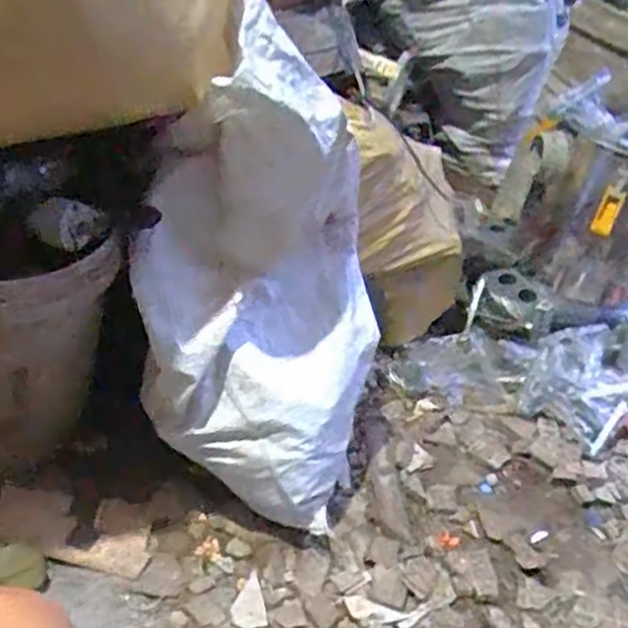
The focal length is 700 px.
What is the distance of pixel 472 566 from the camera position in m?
0.967

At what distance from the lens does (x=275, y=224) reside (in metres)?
0.924

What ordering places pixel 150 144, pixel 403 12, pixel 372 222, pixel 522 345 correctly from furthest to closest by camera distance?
pixel 403 12
pixel 522 345
pixel 372 222
pixel 150 144

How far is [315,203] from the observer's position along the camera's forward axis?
3.093 feet

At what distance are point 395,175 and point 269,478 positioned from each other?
52.7 centimetres

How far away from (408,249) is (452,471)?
14.55 inches

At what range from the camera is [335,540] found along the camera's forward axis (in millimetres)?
940

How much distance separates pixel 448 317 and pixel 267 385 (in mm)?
585

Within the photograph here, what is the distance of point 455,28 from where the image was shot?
1.722 metres

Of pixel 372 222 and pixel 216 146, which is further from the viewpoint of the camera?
pixel 372 222

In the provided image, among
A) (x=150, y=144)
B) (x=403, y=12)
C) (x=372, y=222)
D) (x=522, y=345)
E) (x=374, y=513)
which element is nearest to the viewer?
(x=150, y=144)

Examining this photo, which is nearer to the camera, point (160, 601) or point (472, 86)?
point (160, 601)

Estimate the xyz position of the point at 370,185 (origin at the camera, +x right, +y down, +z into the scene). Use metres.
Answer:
(0.085, -0.194, 1.089)

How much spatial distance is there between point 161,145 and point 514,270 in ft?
2.749

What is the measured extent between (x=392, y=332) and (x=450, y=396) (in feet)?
0.499

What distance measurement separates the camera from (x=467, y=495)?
106.7cm

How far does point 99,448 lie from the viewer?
0.940 m

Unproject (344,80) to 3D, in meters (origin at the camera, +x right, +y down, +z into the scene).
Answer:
(0.050, -0.399, 1.237)

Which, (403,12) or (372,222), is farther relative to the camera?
(403,12)

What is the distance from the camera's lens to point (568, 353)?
51.02 inches

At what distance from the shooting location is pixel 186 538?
933 millimetres

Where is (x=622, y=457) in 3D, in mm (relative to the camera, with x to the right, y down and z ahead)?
(513, 240, 1185)

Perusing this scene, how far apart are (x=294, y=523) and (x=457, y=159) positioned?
1265 mm
